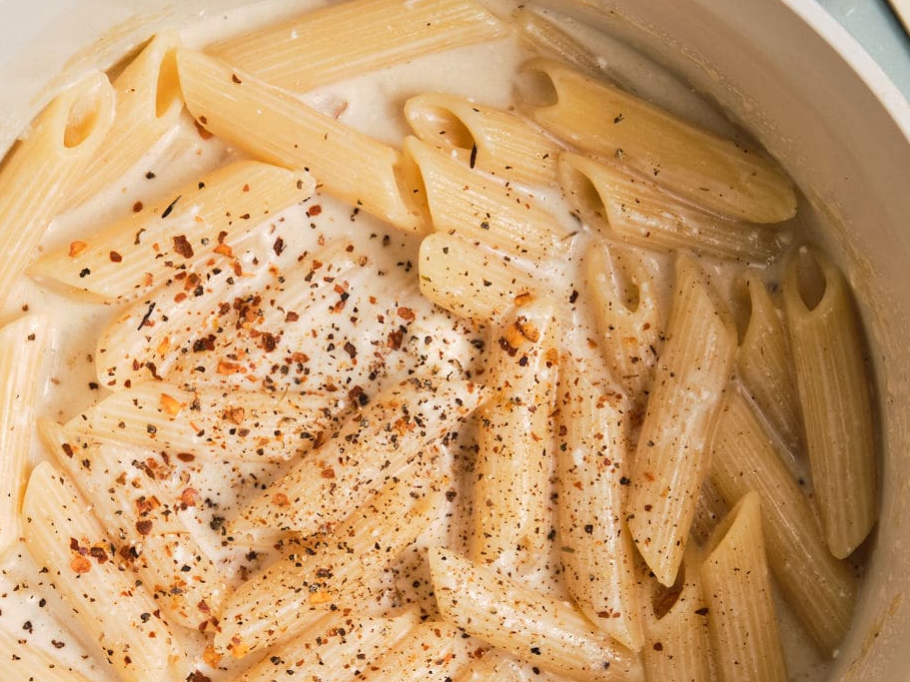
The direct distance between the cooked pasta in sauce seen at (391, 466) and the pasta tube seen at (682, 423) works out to fifty millimetres.
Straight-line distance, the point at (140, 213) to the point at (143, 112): eighteen millimetres.
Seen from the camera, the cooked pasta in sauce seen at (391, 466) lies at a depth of three hundred fifteen millimetres.
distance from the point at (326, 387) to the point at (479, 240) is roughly thirty-six millimetres
